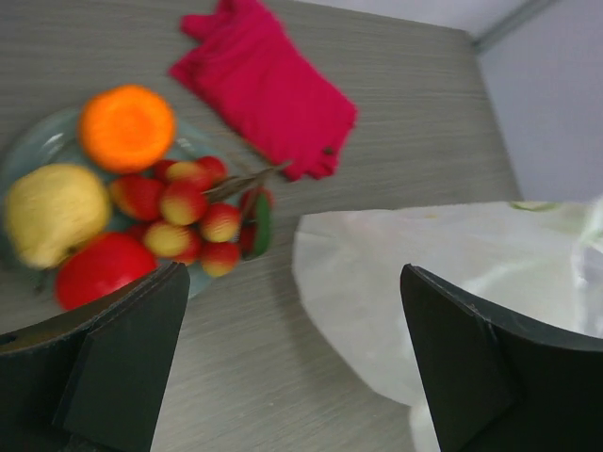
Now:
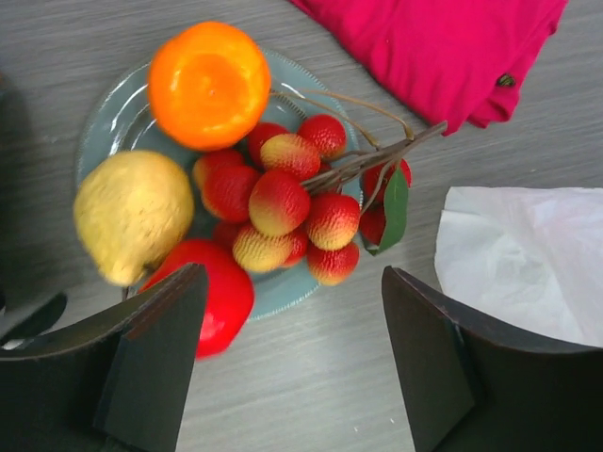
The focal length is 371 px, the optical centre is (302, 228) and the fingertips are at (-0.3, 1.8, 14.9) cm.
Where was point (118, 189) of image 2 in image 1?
[53, 184]
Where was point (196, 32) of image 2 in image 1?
[123, 89]
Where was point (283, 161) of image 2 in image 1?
[184, 176]
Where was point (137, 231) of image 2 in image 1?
[68, 216]
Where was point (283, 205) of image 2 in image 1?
[188, 200]
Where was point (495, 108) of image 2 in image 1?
[323, 167]
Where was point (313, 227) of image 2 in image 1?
[205, 227]
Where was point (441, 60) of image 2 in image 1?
[287, 133]
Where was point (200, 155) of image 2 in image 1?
[115, 177]
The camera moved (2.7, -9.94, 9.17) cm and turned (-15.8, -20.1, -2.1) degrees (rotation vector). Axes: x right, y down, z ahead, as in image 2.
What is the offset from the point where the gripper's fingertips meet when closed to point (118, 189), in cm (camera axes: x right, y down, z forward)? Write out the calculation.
In image 1: (53, 184)
Lens distortion: small
Without the rotation = (53, 184) rotated by (15.8, 20.1, 2.1) degrees = (205, 82)
Parallax in y = 82 - 189 = -107 px
Pixels from centre = 82 - 228 = -146 px
Depth = (focal length * move down - pixels from centre * move ahead) / parallax = (371 * (-9.94) - (-146) * 9.17) / (-107) = (-3687.74 - (-1338.82)) / (-107) = -2348.92 / (-107) = 22.0 cm
Right of the camera = (x - centre x) * depth / focal length = (118 - 302) * 22.0 / 371 = -10.9 cm
Down from the camera = (y - centre y) * depth / focal length = (189 - 228) * 22.0 / 371 = -2.3 cm
Offset = (right, down, depth) - fingertips = (-10.9, -2.3, 22.0) - (-0.3, 1.8, 14.9) = (-10.6, -4.1, 7.1) cm
Between the fingers? no
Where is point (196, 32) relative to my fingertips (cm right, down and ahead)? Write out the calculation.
In image 1: (123, 89)
Lens distortion: small
Without the rotation = (123, 89) rotated by (15.8, 20.1, 2.1) degrees = (258, -27)
Parallax in x = 258 - 196 = 62 px
Pixels from centre = 258 - 302 = -44 px
Depth = (focal length * move right - pixels from centre * move ahead) / parallax = (371 * 2.7 - (-44) * 9.17) / 62 = (1001.7 - (-403.48)) / 62 = 1405.18 / 62 = 22.7 cm
Right of the camera: about -6.5 cm
Down from the camera: about -12.2 cm
Offset = (right, down, depth) - fingertips = (-6.5, -12.2, 22.7) - (-0.3, 1.8, 14.9) = (-6.2, -14.0, 7.8) cm
Between the fingers? no
